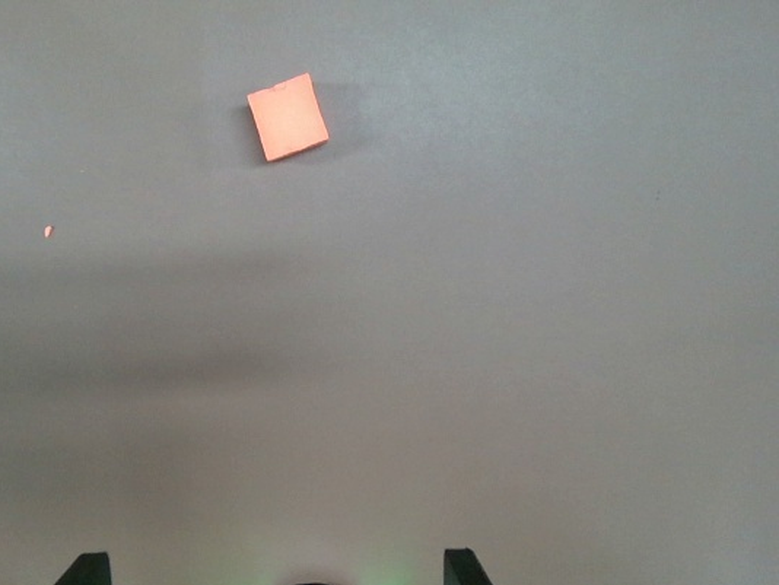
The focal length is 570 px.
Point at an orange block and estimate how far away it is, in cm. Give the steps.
Location: (288, 117)
Edges: (276, 85), (299, 153)
Size in the image = sqrt((299 - 276)^2 + (153 - 85)^2) = 72 px
Physical size: about 6.4 cm
Distance = focal length * physical size / size in the image = 570 * 6.4 / 72 = 50.7 cm
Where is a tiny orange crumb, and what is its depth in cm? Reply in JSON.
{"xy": [48, 229], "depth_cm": 60.6}
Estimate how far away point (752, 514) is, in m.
0.710
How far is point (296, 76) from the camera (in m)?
0.556
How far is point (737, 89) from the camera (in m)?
0.555
